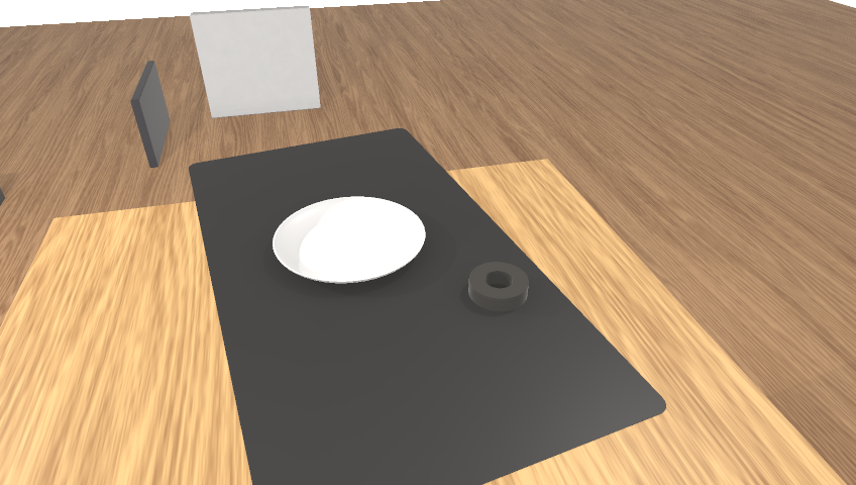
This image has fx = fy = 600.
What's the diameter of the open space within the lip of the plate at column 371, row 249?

18.8 cm

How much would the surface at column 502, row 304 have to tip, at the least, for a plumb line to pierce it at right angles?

90 degrees

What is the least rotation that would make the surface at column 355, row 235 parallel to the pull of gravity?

90 degrees

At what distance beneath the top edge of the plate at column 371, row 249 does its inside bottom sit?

1.6 cm

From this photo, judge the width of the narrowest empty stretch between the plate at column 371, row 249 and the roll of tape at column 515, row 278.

7.3 cm

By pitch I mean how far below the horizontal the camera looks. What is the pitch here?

35 degrees

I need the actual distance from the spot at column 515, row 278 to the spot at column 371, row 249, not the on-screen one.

19.1 cm

